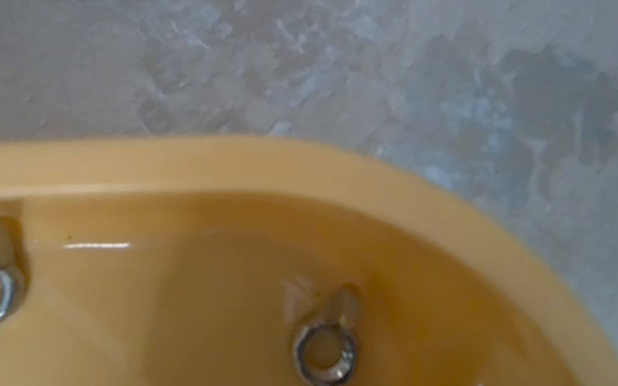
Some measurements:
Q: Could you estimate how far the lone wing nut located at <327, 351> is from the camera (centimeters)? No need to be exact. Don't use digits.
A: Twelve centimetres
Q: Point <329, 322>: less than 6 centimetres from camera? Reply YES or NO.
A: NO
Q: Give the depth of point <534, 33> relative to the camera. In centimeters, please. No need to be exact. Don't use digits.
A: Thirteen centimetres
